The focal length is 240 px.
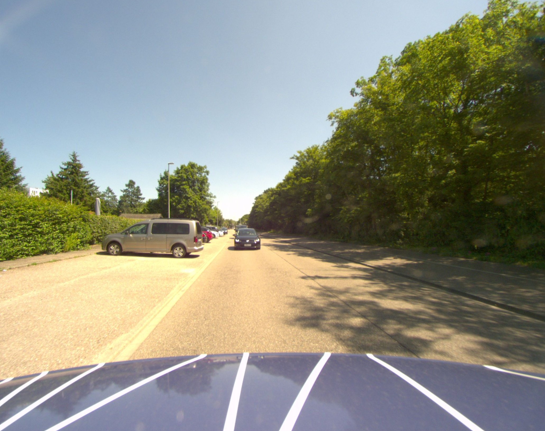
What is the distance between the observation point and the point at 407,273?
29.2 feet

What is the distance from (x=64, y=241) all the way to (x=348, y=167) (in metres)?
18.6

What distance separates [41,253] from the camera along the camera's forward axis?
9.07 m

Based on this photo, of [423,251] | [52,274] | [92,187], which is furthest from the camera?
[92,187]

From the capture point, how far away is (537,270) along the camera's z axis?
8683 mm

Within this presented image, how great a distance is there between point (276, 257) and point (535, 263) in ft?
31.0

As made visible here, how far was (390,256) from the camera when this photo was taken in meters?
12.7

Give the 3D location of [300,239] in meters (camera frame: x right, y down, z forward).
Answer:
(3.18, 2.87, 29.15)

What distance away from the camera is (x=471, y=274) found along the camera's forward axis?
329 inches

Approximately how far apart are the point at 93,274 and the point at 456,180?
1494 cm

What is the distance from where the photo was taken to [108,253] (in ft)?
33.4

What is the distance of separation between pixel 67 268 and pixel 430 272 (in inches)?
499

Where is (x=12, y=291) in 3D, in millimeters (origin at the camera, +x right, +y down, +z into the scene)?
(-6120, 1759, 4885)

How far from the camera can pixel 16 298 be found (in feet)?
14.8

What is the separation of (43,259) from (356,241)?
20.5 m

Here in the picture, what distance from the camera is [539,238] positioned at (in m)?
9.74

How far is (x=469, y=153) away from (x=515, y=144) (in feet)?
10.9

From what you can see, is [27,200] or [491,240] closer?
[27,200]

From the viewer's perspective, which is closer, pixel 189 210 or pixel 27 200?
pixel 27 200

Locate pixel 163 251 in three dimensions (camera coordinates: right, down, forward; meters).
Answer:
(-5.09, 1.69, 10.60)

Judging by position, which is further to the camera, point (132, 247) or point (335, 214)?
point (335, 214)

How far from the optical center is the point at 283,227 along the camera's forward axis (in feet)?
198

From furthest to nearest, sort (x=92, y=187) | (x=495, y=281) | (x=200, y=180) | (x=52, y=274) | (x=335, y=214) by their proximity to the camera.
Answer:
(x=200, y=180), (x=92, y=187), (x=335, y=214), (x=495, y=281), (x=52, y=274)
